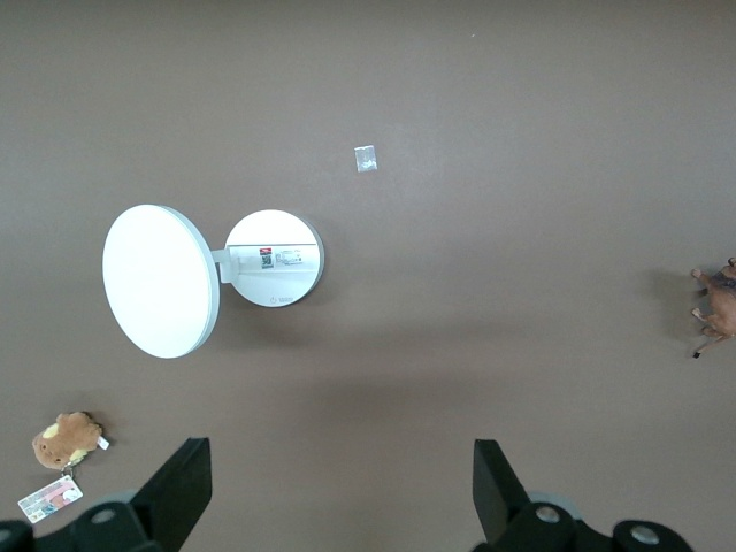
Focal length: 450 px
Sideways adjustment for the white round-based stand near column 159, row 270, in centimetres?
14.7 centimetres to the left
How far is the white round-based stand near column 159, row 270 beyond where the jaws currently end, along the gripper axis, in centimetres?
~17.0 centimetres
